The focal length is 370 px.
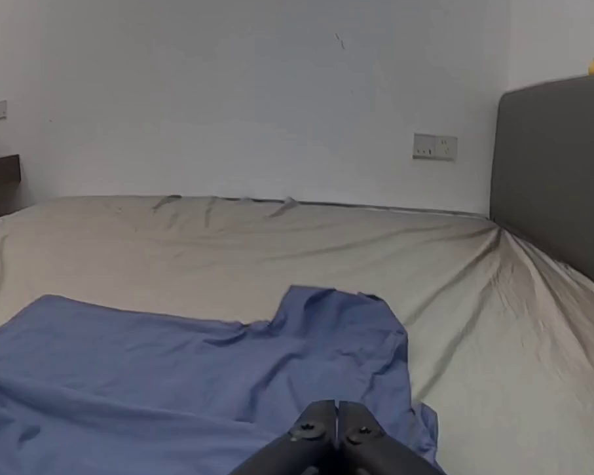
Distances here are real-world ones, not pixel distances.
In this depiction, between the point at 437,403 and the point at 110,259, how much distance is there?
75.9 centimetres

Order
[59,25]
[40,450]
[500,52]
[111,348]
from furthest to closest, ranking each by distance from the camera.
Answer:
[59,25] → [500,52] → [111,348] → [40,450]

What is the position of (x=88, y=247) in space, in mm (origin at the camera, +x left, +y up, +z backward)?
(552, -24, -890)

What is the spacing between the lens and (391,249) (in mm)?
900

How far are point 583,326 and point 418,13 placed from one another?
1.237 metres

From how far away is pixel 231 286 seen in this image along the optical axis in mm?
689

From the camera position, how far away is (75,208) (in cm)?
134.0

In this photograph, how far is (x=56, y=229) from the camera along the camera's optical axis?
106.5 centimetres

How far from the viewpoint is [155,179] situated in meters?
1.522

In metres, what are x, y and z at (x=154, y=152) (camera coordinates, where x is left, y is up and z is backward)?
(0.606, 0.359, -1.491)

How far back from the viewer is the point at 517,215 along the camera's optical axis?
1.074m

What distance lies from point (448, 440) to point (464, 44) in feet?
4.569

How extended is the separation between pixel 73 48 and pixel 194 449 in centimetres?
180.7

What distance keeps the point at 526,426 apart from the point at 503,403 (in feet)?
0.144

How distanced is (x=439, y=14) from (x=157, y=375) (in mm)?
1461

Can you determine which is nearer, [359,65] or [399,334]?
[399,334]

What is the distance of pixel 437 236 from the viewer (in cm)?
101.3

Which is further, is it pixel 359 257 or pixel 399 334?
pixel 359 257

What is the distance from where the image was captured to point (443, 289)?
0.665 m

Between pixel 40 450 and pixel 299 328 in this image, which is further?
pixel 299 328

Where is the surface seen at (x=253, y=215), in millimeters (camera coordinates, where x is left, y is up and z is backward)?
(145, 71, -1220)

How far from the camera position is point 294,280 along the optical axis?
28.43 inches

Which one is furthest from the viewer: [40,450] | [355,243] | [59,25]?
[59,25]
